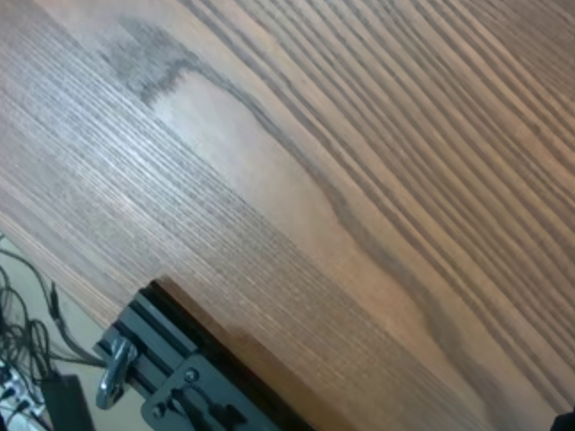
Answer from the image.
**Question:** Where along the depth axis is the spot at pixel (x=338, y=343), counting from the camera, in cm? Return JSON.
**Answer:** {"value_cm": 34.3}

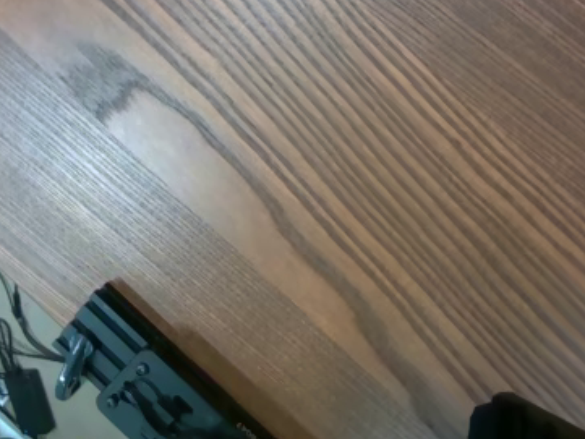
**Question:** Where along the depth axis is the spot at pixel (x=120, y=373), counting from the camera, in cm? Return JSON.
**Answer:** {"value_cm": 33.6}

